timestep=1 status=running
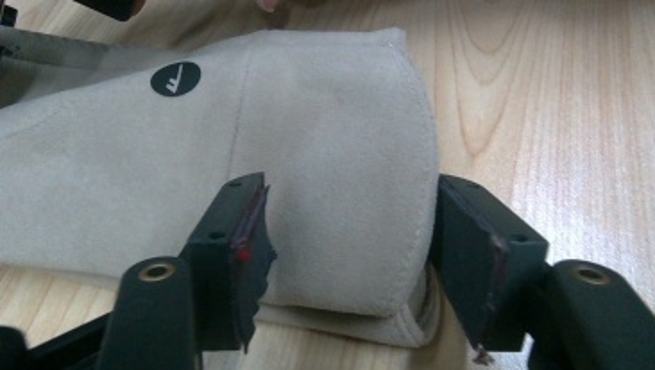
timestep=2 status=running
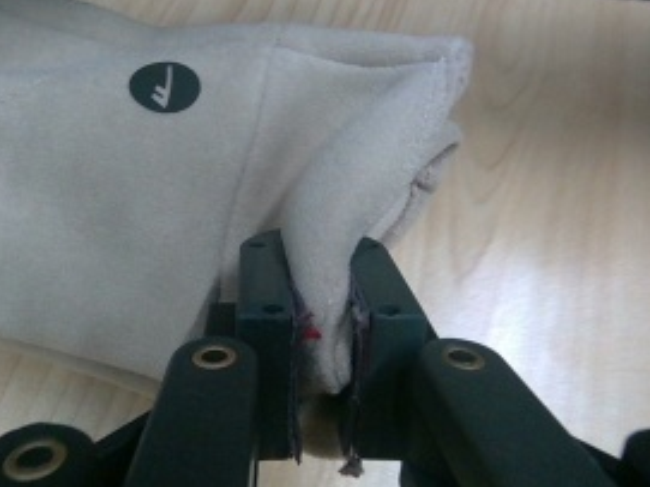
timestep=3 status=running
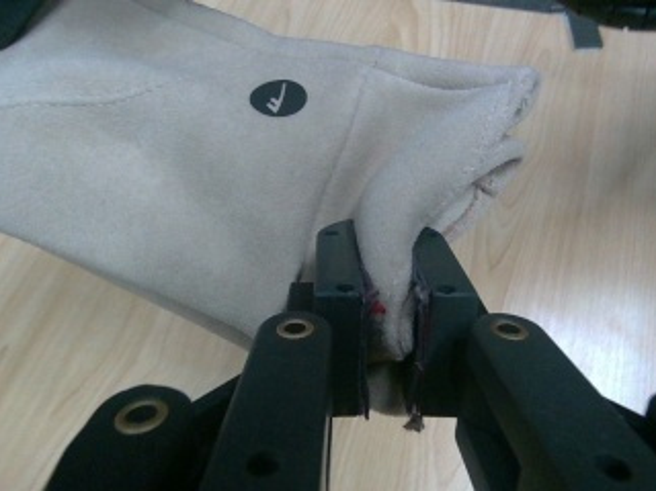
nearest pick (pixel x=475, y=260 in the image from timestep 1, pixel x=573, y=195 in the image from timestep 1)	pixel x=475, y=260 in the image from timestep 1
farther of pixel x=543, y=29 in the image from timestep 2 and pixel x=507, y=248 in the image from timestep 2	pixel x=543, y=29 in the image from timestep 2
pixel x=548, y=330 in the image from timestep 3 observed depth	0.255 metres
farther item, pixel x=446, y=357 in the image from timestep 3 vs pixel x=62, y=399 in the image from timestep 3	pixel x=62, y=399 in the image from timestep 3
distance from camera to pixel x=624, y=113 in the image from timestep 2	0.213 metres
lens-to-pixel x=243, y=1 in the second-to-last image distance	0.223 metres
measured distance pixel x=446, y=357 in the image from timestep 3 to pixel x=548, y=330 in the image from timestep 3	0.208 metres
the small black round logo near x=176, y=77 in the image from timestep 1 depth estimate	0.103 metres
